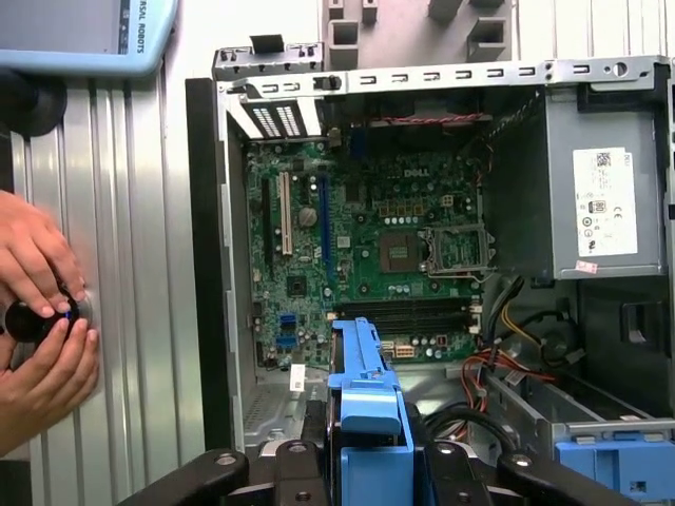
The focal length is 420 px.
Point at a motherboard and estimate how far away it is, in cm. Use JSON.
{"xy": [378, 239], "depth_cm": 44.5}
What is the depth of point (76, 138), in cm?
46.8
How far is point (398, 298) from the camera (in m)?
0.444
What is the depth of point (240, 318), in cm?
40.8
